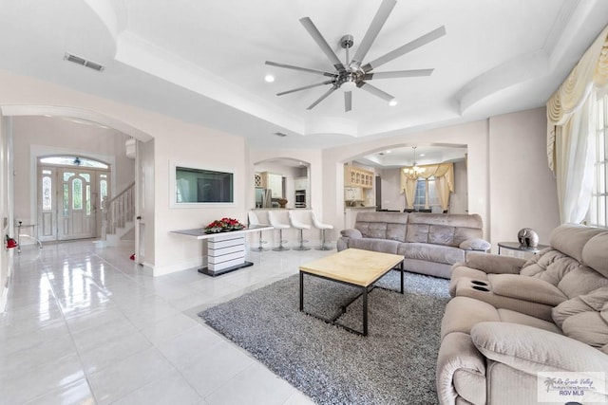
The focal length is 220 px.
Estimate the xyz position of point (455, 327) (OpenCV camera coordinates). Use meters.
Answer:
(0.83, 0.68, 1.23)

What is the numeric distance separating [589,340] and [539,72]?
303cm

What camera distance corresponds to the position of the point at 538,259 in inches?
82.1

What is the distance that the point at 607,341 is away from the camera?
93 centimetres

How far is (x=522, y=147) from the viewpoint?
142 inches

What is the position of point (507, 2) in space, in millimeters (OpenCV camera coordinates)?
(1762, -1734, 1943)

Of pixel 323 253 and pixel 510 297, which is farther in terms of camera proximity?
pixel 323 253

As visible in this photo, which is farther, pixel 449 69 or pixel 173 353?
pixel 449 69

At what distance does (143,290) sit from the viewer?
294 cm

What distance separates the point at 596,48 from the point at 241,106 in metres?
3.81

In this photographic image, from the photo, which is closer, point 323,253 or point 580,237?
point 580,237

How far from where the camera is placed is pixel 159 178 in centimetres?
361

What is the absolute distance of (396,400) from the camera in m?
1.29

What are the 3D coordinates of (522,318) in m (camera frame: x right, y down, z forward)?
(1.34, 0.71, 1.37)

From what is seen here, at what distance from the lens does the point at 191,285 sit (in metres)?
3.13

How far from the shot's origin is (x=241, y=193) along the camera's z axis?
4.84m

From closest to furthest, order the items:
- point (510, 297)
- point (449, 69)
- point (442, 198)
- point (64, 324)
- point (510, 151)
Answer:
point (510, 297)
point (64, 324)
point (449, 69)
point (510, 151)
point (442, 198)

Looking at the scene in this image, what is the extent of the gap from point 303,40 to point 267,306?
286cm

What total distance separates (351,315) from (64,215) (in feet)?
28.1

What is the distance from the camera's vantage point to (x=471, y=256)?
241 centimetres

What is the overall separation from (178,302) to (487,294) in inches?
118

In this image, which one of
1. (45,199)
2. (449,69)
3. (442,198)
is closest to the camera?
(449,69)

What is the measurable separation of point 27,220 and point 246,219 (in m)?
5.57
